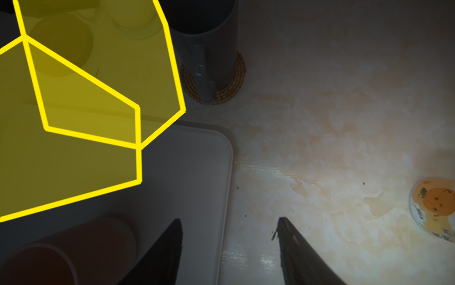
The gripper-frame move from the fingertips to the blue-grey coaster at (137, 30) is 0.16 meters left, 0.11 meters up and 0.27 meters forward.
